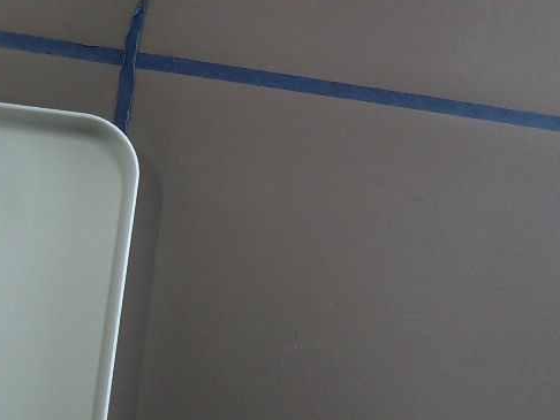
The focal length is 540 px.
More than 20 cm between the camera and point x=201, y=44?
Yes
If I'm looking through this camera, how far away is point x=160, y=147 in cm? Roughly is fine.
33
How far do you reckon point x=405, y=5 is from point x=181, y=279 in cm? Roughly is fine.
23
